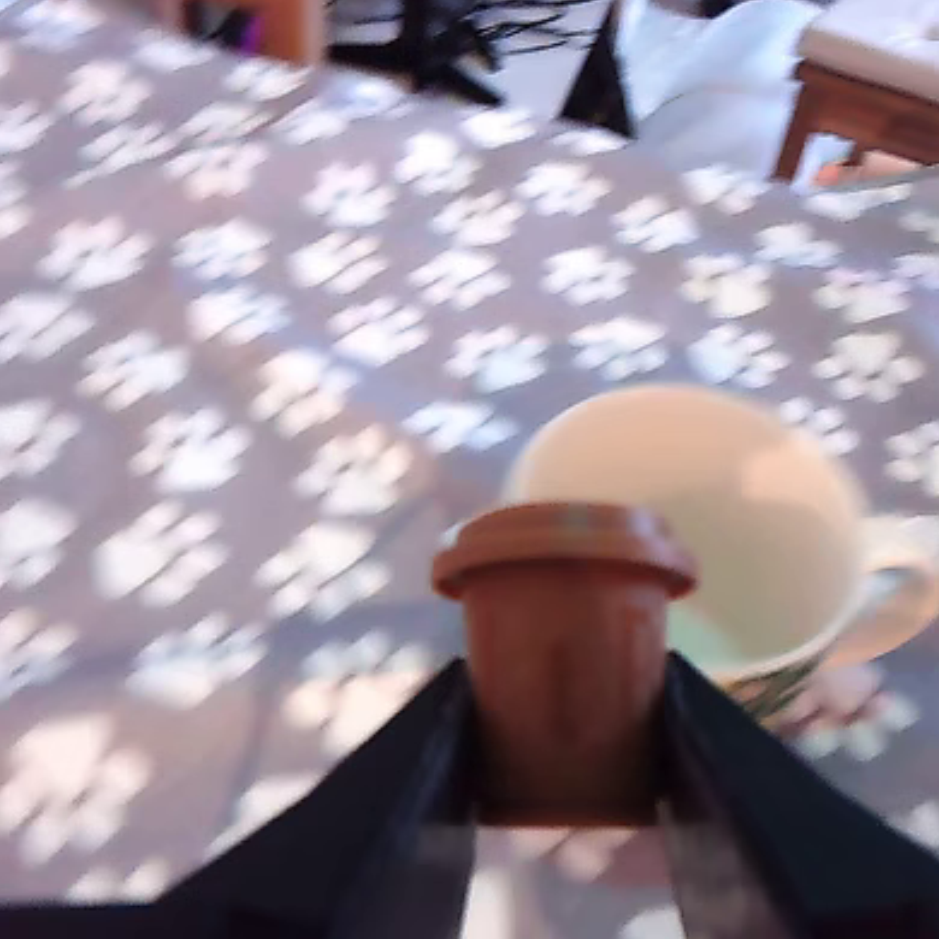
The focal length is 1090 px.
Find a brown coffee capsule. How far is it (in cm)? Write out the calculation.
Pixel: (567, 586)
Edge pixels: (564, 504), (564, 824)
Span in pixels = 824 - 504 = 320 px
True span ~ 3.3 cm
Depth = focal length * true span / span in pixels = 1090 * 3.3 / 320 = 11.2 cm
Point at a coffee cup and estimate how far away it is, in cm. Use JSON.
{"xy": [812, 586], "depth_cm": 26.5}
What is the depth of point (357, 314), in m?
0.397
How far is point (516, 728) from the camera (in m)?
0.114
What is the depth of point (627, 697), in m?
0.113
